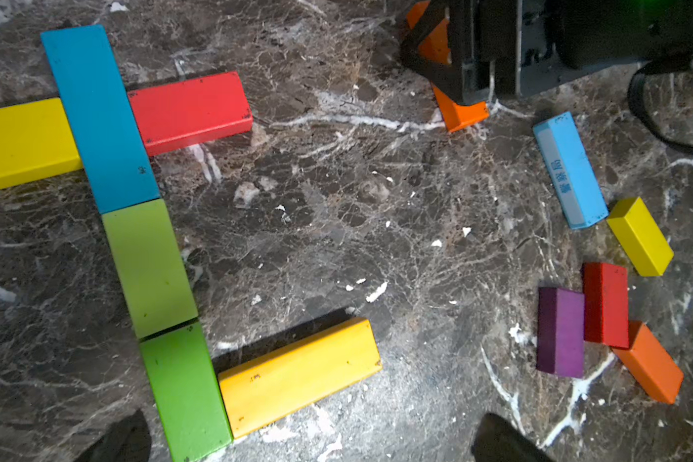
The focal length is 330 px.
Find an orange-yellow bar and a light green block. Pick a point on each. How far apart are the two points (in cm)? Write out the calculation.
Orange-yellow bar: at (299, 377), depth ~ 18.1 cm
Light green block: at (149, 266), depth ~ 16.6 cm
Difference across the image ~ 9.4 cm
Depth difference = 18.1 - 16.6 = 1.5 cm
Straight-line distance = sqrt(difference across the image**2 + depth difference**2) = sqrt(9.4**2 + 1.5**2) = 9.5 cm
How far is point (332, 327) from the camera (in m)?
0.201
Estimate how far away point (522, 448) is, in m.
0.077
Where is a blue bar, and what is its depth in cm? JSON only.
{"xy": [100, 117], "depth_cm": 16.6}
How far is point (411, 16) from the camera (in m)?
0.246
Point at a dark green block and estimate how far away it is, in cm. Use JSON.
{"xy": [188, 394], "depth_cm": 16.4}
